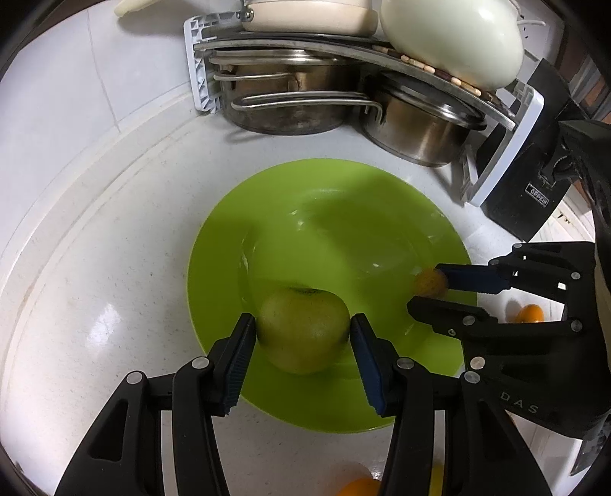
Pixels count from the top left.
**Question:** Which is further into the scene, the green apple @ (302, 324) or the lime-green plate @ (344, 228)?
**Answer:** The lime-green plate

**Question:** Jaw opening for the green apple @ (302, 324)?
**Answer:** 4.3 cm

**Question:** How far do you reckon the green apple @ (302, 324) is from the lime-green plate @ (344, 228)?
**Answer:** 11.1 cm

